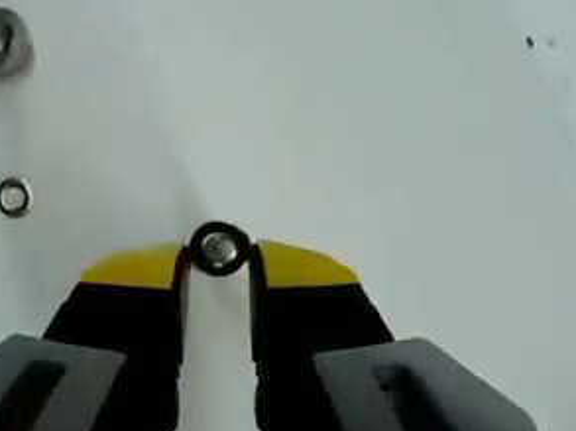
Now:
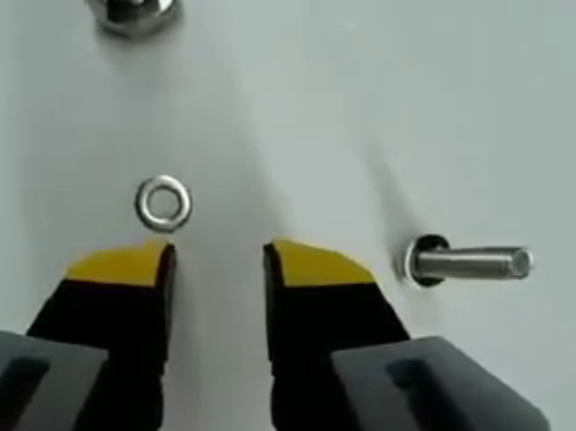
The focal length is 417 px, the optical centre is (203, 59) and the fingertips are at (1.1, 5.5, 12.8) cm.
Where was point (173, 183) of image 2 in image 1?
[22, 183]
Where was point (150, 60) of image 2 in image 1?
[10, 92]
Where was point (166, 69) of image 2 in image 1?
[22, 99]
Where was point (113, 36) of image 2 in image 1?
out of view
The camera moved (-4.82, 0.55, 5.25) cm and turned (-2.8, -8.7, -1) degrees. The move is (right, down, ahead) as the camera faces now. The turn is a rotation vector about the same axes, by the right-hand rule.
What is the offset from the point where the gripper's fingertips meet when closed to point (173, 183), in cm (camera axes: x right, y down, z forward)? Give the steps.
Match in image 1: (22, 183)
Lens distortion: too large to triangulate
Estimated depth ~ 13.9 cm
Right of the camera ~ -1.1 cm
Down from the camera ~ 4.3 cm
Offset = (right, down, depth) - fingertips = (-1.1, 4.3, 13.9) - (1.1, 5.5, 12.8) = (-2.2, -1.2, 1.1) cm
Would closing now pinch that exact spot? maybe
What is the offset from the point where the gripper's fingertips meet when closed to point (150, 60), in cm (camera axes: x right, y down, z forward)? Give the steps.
Match in image 1: (10, 92)
Lens distortion: too large to triangulate
Estimated depth ~ 15.8 cm
Right of the camera = (x - centre x) * depth / focal length = (150 - 203) * 15.8 / 417 = -2.0 cm
Down from the camera = (y - centre y) * depth / focal length = (60 - 59) * 15.8 / 417 = 0.0 cm
Offset = (right, down, depth) - fingertips = (-2.0, 0.0, 15.8) - (1.1, 5.5, 12.8) = (-3.1, -5.5, 3.0) cm
Would closing now pinch that exact spot? no
